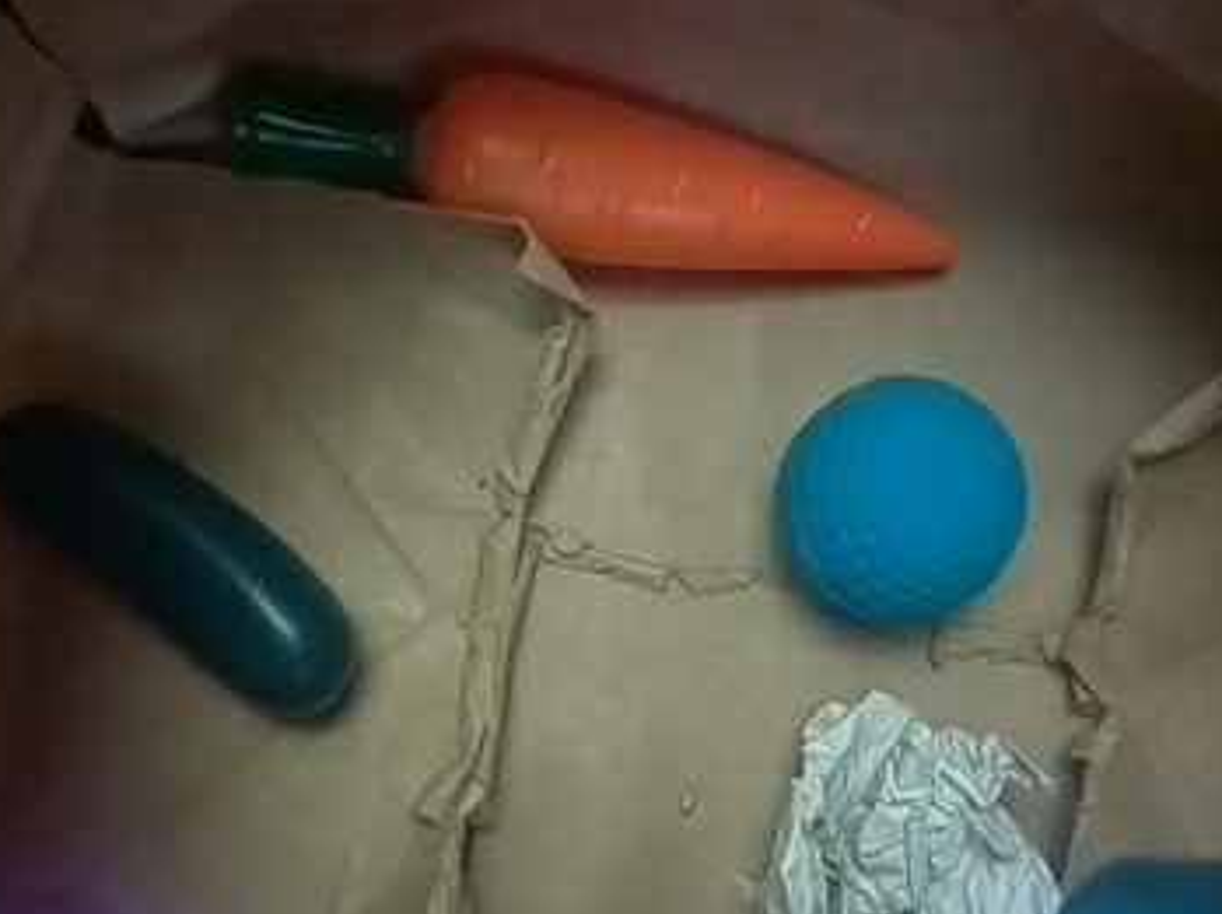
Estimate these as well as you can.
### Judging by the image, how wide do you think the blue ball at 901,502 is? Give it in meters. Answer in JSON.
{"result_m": 0.039}

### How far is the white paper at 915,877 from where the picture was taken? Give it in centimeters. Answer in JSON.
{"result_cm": 16.8}

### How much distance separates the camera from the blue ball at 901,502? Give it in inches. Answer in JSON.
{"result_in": 6.9}

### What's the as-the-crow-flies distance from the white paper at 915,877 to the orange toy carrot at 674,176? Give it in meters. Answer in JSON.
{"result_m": 0.118}

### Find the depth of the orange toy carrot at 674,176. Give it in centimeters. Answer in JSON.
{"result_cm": 19.3}

